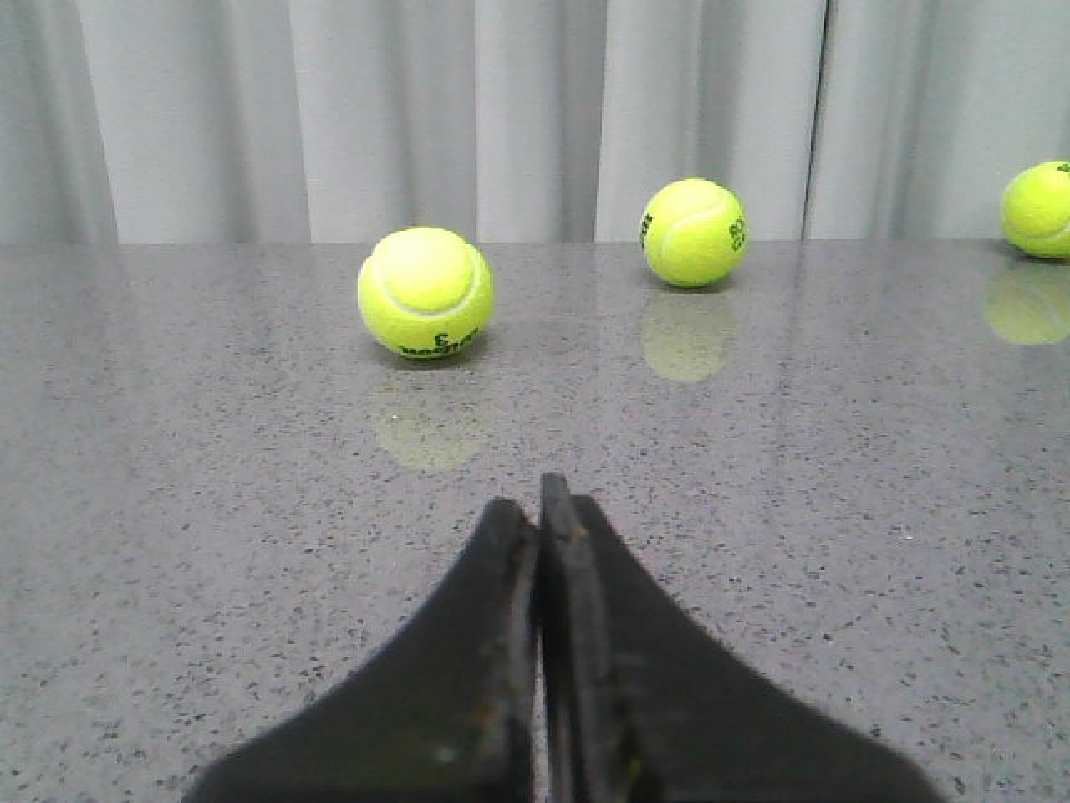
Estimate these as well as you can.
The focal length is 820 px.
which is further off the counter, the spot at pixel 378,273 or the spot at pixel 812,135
The spot at pixel 812,135 is higher.

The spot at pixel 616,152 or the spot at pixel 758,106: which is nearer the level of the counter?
It's the spot at pixel 616,152.

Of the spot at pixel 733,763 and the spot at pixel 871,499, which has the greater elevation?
The spot at pixel 733,763 is higher.

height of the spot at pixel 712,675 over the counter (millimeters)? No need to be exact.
Its height is 109 mm.

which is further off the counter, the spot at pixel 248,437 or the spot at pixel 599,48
The spot at pixel 599,48 is higher.

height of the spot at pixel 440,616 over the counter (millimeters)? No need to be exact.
It's 106 mm up.

